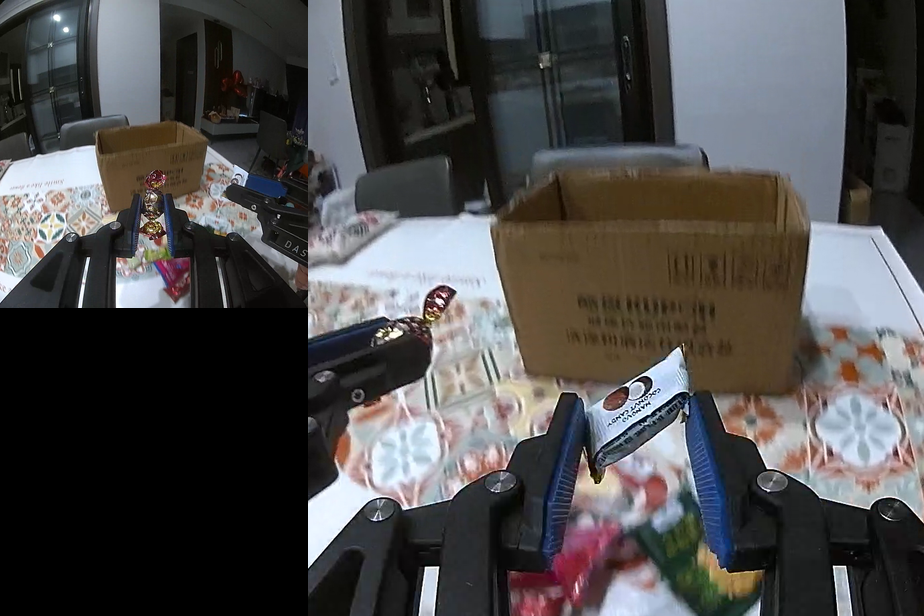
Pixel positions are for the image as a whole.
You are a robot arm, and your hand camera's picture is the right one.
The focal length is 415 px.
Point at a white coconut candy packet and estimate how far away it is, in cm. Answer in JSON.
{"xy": [635, 411], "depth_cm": 11.8}
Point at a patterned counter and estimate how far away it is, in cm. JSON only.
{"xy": [883, 420], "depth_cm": 28.6}
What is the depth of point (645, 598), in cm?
19.5
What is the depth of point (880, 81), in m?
2.879
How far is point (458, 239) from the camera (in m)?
0.711
